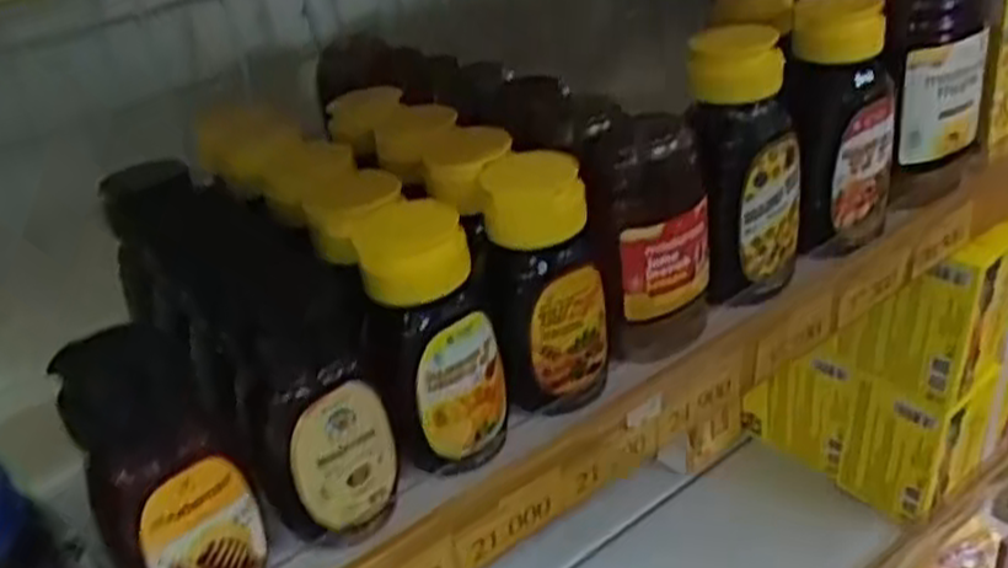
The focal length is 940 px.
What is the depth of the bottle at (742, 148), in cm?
41.7
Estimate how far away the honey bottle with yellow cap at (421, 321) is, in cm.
35.4
